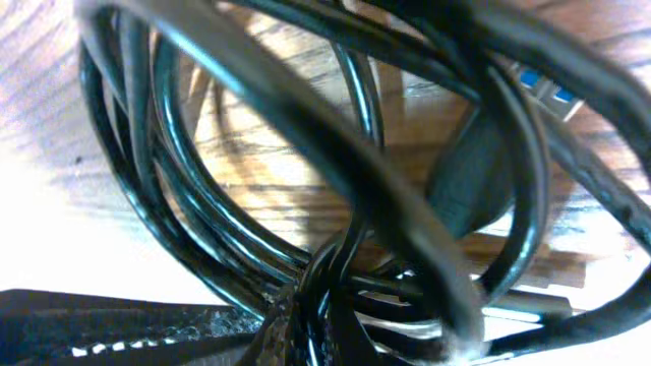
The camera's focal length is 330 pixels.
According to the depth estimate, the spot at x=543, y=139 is 6.3 cm from the camera.
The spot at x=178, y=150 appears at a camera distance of 10.2 cm.
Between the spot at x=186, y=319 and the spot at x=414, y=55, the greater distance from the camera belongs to the spot at x=186, y=319.
